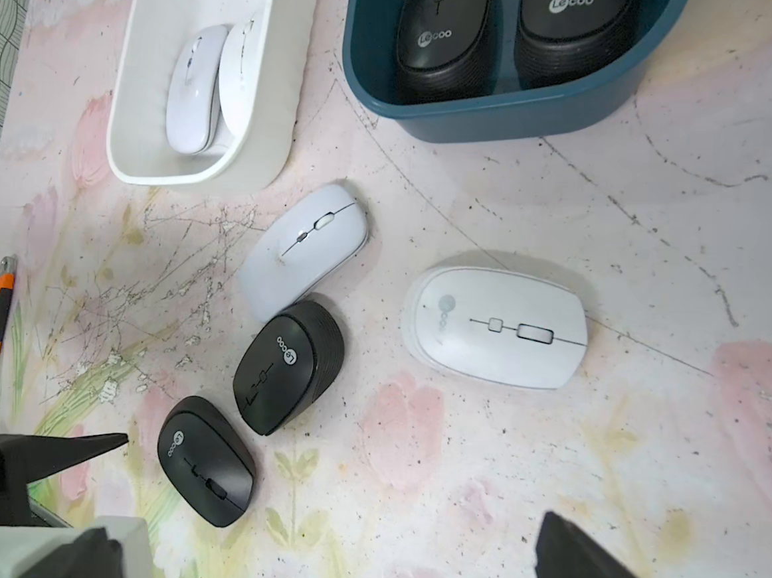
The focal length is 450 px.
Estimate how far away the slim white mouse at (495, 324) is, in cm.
22.7
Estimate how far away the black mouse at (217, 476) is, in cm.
32.6
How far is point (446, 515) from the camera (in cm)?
26.1
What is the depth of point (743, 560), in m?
0.20
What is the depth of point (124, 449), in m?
0.41
